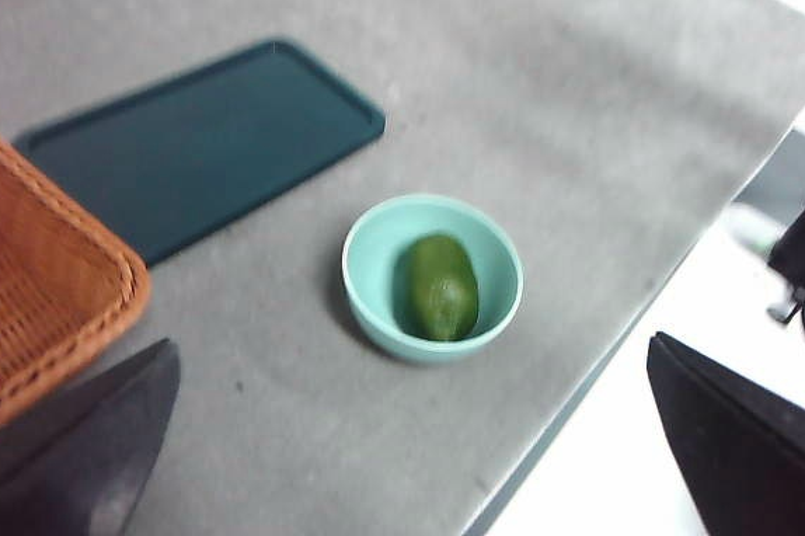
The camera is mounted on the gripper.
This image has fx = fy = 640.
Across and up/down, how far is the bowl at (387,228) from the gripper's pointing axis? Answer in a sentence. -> It's 21 millimeters left and 109 millimeters down in the gripper's frame.
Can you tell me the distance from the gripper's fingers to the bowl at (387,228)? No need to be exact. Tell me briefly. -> Something like 337 millimeters.
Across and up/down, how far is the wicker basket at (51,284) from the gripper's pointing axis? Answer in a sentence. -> You'd move 236 millimeters left and 124 millimeters down.
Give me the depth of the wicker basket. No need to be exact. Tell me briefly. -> Approximately 412 millimeters.
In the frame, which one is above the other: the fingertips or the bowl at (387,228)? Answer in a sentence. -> The bowl at (387,228) appears above the fingertips in the frame.
